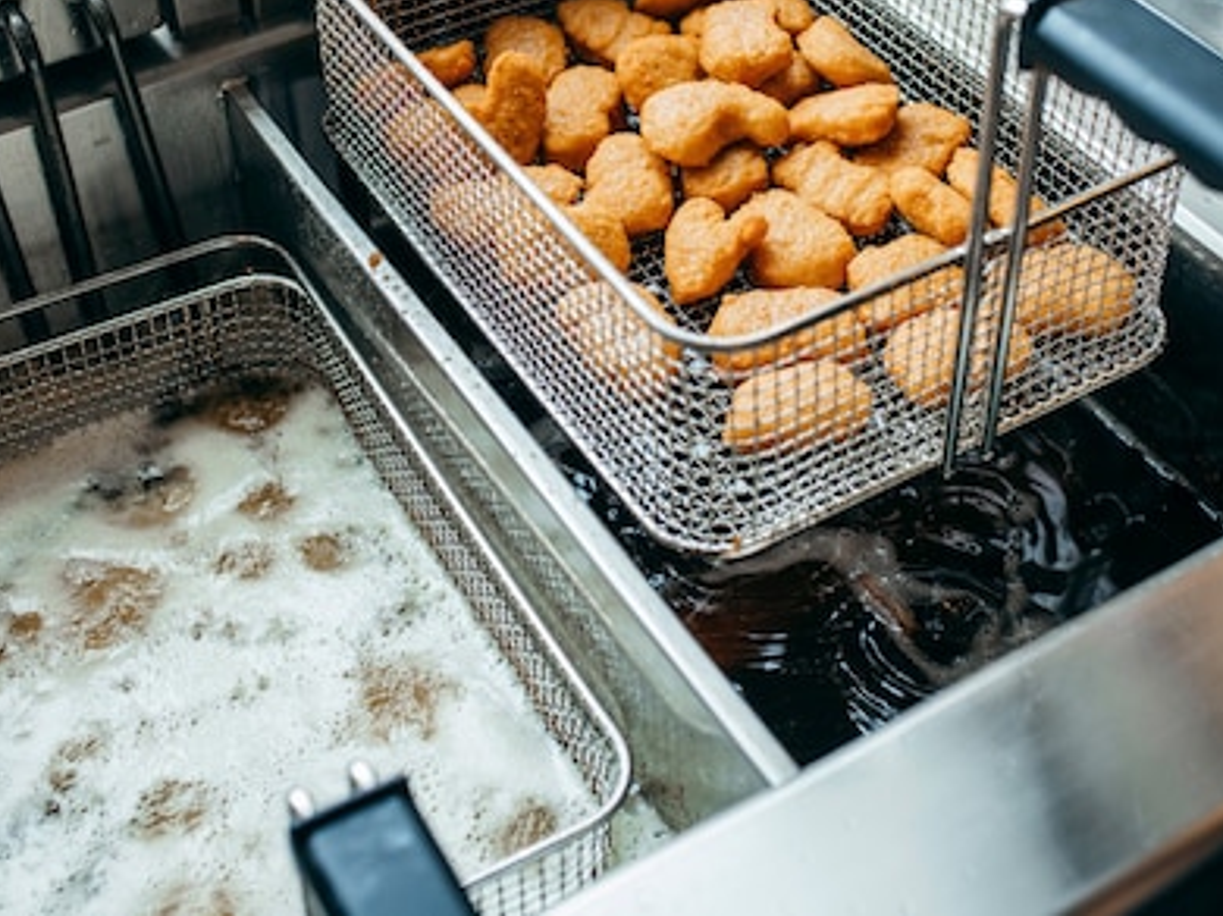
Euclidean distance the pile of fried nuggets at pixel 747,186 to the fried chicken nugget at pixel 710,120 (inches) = 1
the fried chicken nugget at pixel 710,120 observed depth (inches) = 37
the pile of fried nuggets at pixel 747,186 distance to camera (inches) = 37
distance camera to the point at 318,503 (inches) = 38
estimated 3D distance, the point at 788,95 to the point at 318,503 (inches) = 8
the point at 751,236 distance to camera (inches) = 36
